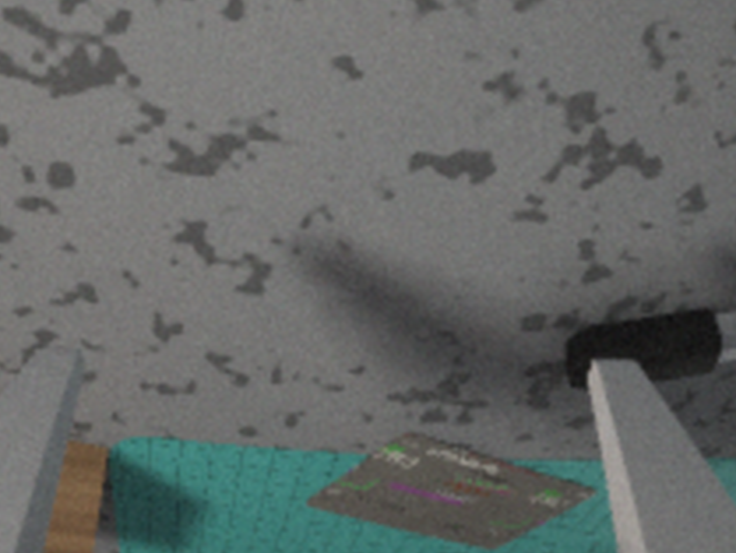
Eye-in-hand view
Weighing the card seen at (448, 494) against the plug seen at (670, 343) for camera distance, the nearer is the plug.
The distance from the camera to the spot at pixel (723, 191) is 6.3 inches.
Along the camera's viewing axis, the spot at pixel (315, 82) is 5.3 inches out.
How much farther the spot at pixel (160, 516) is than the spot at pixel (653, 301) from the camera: 2.8 inches.
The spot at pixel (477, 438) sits 9.0 inches from the camera.
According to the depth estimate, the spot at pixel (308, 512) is 10.1 inches from the camera.
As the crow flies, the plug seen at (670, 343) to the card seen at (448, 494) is 3.9 inches.
